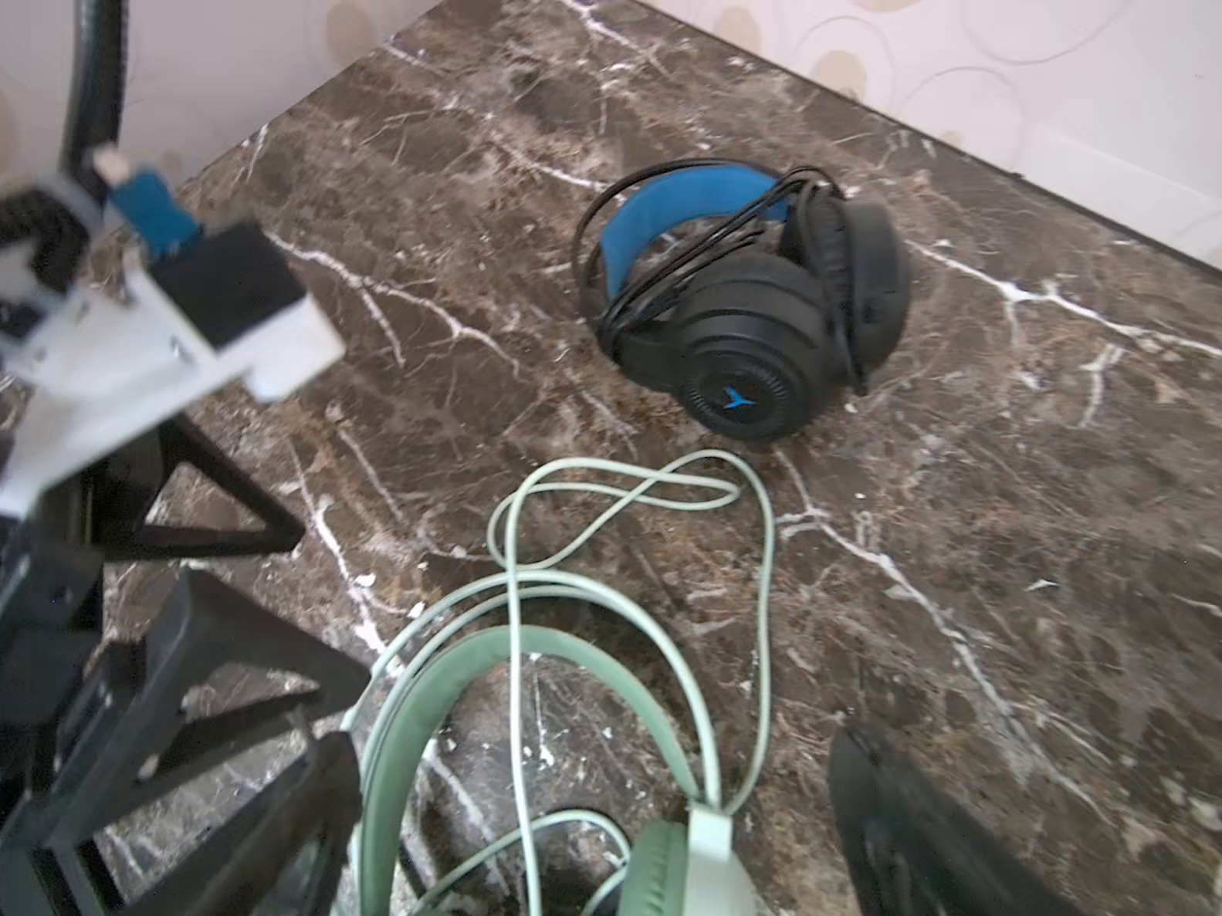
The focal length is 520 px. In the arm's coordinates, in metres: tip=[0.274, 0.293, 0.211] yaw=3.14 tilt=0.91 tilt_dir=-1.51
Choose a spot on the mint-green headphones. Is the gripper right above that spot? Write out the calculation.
Mint-green headphones: at (684, 876)
Going straight down, the gripper lands at: (624, 730)
Error right in the image ≈ 0.023 m
Error up in the image ≈ -0.043 m
Image right, in the arm's axes = (cos(yaw), sin(yaw)) = (cos(3.14), sin(3.14)) = (-1.000, 0.002)
Image up, in the arm's axes = (-sin(yaw), cos(yaw)) = (-0.002, -1.000)
Move = error right * image right + error up * image up = 0.023 * (-1.000, 0.002) + (-0.043) * (-0.002, -1.000) = (-0.023, 0.043) m
Goal = tip + move = (0.274, 0.293) + (-0.023, 0.043) = (0.251, 0.336) m
Distance to move = sqrt((-0.023)^2 + 0.043^2) = 0.049 m
Lined up (within 0.02 m)? 0.049 >= 0.02, so no
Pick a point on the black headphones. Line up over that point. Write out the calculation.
Black headphones: at (746, 326)
Going straight down, the gripper lands at: (624, 730)
Error right in the image ≈ 0.069 m
Error up in the image ≈ 0.170 m
Image right, in the arm's axes = (cos(yaw), sin(yaw)) = (cos(3.14), sin(3.14)) = (-1.000, 0.002)
Image up, in the arm's axes = (-sin(yaw), cos(yaw)) = (-0.002, -1.000)
Move = error right * image right + error up * image up = 0.069 * (-1.000, 0.002) + 0.170 * (-0.002, -1.000) = (-0.069, -0.170) m
Goal = tip + move = (0.274, 0.293) + (-0.069, -0.170) = (0.205, 0.123) m
Distance to move = sqrt((-0.069)^2 + (-0.170)^2) = 0.183 m
Already lined up (within 0.02 m)? 0.183 >= 0.02, so no
